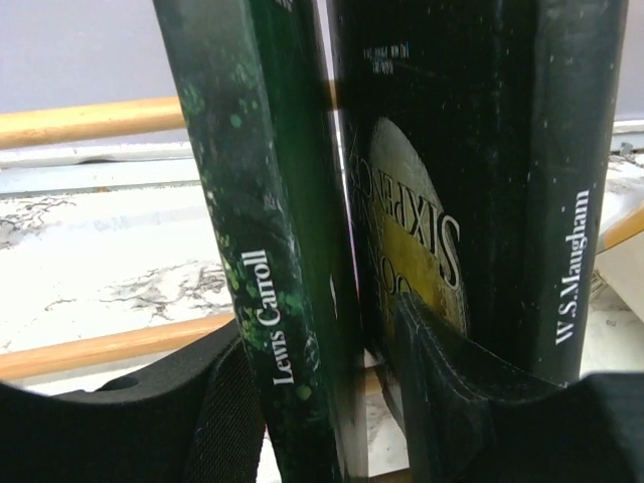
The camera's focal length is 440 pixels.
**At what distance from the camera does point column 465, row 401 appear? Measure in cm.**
6.0 cm

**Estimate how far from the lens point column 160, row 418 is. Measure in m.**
0.059 m

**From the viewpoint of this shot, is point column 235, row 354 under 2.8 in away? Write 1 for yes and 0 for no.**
0

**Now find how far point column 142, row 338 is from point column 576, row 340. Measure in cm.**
25.7 cm

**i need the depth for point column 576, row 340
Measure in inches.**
3.5 in

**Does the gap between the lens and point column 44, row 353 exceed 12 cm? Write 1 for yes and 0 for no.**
1

